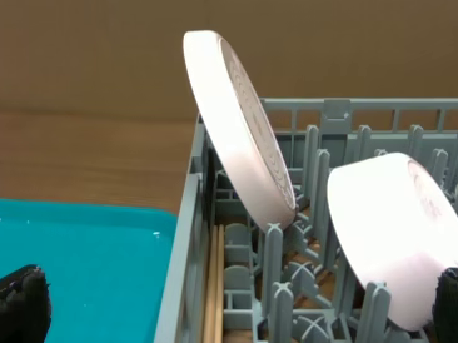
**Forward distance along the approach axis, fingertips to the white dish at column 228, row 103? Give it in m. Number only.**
0.18

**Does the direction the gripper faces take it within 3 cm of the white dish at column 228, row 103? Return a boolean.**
true

